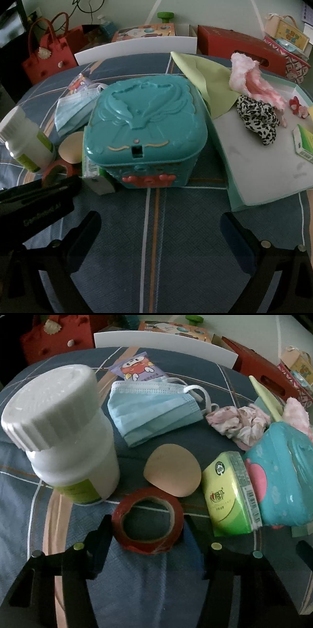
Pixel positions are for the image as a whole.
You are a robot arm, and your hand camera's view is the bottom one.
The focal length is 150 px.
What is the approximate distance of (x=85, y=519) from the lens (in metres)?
0.116

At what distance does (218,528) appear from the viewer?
0.115 meters

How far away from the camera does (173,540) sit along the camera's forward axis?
3.94 inches

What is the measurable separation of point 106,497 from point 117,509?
16 millimetres

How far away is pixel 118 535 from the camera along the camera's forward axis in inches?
3.89

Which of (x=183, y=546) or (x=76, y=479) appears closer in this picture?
(x=76, y=479)

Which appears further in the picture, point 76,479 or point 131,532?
point 131,532

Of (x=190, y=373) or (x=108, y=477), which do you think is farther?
(x=190, y=373)

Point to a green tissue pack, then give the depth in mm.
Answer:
(230,493), 98 mm

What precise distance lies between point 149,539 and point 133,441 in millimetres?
92

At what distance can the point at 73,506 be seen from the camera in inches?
4.69

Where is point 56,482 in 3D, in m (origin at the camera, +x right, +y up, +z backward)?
(-0.057, -0.006, -0.070)

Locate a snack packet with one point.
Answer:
(136, 366)

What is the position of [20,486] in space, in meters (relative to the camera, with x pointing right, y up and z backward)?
(-0.155, -0.014, -0.115)

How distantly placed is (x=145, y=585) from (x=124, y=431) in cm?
14.1

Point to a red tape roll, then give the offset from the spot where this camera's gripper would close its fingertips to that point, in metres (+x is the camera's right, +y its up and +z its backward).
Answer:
[148,523], offset (0.002, -0.002, 0.006)

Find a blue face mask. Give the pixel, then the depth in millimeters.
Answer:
(153, 410), 136 millimeters

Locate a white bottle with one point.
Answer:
(62,430)

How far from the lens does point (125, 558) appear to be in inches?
4.21

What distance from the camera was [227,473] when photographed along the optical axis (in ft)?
0.332

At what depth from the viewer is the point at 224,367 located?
0.907 ft

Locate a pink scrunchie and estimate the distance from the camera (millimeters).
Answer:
(240, 425), 147 millimeters

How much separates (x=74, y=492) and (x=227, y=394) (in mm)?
267
